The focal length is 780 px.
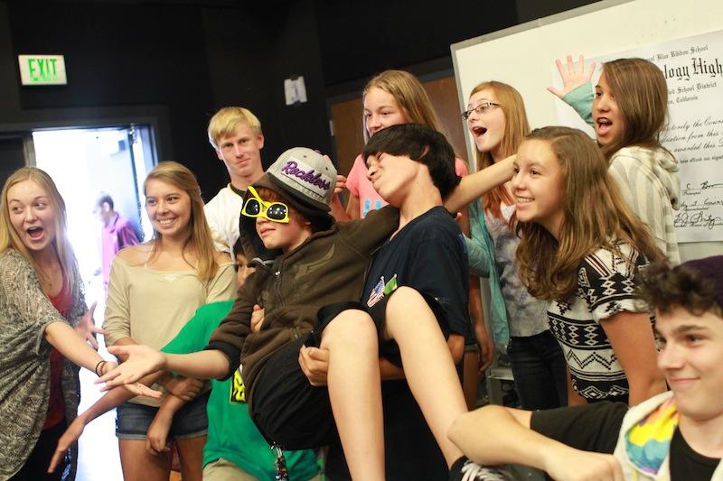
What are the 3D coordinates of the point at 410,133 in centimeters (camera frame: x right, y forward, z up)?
(14, 216, 30)

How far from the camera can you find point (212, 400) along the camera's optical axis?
254cm

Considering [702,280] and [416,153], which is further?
[416,153]

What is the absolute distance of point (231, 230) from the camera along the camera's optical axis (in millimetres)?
3355

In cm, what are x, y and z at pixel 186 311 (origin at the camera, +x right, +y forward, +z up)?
(-64, 284, -26)

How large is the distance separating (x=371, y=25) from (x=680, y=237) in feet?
12.0

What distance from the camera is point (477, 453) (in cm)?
150

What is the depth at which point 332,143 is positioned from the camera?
21.7ft

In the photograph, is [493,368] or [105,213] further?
[105,213]

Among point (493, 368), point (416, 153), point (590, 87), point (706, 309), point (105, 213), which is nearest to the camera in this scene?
point (706, 309)

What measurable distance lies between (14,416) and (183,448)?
610 millimetres

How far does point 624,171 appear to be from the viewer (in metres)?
2.35

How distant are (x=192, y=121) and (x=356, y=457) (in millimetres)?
5365

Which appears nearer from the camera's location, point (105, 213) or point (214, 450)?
point (214, 450)

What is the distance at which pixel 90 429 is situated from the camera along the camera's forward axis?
623 centimetres

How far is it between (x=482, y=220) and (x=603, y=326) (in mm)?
1051

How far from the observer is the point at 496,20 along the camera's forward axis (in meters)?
5.22

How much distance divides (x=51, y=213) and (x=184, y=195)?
1.71 feet

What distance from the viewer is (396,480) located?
195 centimetres

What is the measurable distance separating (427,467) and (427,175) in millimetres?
776

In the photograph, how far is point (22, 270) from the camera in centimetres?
283

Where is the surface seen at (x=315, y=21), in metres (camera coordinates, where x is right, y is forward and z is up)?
(-0.39, 6.61, 1.87)

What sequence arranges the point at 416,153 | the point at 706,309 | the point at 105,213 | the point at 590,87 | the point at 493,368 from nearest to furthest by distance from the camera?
1. the point at 706,309
2. the point at 416,153
3. the point at 590,87
4. the point at 493,368
5. the point at 105,213
